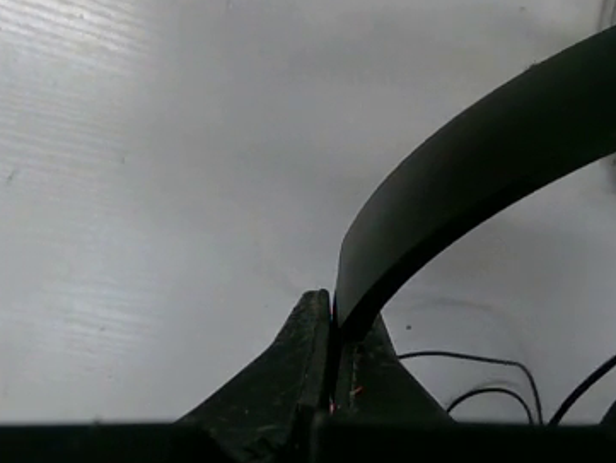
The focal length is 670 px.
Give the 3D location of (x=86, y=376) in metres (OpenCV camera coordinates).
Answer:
(-0.115, 0.076, 0.361)

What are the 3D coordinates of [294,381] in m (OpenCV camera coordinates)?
(-0.002, 0.022, 0.097)

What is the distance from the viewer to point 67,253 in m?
0.341

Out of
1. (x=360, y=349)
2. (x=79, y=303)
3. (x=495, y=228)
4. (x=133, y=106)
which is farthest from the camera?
(x=495, y=228)

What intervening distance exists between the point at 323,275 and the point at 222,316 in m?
0.058

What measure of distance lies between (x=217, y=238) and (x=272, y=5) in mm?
119

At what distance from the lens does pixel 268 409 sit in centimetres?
8.7

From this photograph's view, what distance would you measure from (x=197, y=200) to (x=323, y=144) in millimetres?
70

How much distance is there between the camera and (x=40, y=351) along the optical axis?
1.157 ft

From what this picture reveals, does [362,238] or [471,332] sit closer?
[362,238]

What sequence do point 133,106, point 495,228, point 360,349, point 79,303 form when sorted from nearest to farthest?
1. point 360,349
2. point 133,106
3. point 79,303
4. point 495,228

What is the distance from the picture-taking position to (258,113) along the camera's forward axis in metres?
0.339

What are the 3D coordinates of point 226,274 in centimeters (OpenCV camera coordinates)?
(-4.2, 2.3, 36.0)

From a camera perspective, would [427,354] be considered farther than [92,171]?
Yes

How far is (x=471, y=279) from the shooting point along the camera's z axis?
0.389m

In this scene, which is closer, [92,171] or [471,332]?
[92,171]

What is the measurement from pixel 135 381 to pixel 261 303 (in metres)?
0.079

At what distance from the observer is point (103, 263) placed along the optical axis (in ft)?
1.134

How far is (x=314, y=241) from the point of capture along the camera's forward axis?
0.364 m

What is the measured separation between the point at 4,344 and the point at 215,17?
193 millimetres

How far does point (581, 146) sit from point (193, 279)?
28.7 centimetres

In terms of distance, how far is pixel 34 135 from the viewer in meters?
0.323

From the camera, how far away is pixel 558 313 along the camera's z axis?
1.338 ft
